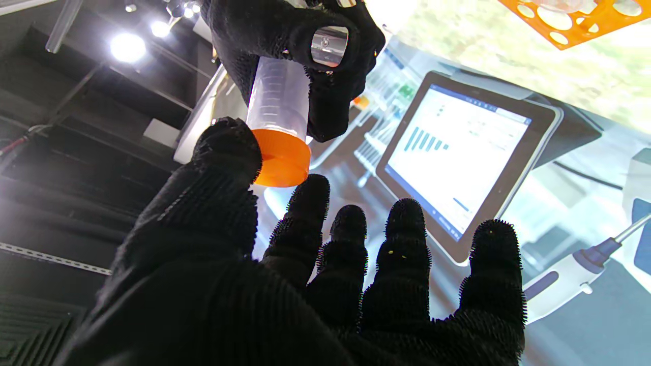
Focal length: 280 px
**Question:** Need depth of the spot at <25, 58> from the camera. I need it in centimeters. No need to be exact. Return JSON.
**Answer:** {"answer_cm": 328}

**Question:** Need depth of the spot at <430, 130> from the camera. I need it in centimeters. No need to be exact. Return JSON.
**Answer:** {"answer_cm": 78}

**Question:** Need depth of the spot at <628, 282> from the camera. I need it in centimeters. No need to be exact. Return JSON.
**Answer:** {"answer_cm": 40}

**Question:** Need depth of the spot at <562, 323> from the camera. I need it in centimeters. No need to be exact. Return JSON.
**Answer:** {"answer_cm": 43}

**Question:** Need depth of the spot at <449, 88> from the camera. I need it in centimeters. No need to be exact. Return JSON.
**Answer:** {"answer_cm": 80}

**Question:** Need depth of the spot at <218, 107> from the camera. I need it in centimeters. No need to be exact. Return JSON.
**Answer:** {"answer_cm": 205}

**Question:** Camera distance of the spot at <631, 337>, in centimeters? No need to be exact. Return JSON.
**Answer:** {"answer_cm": 38}

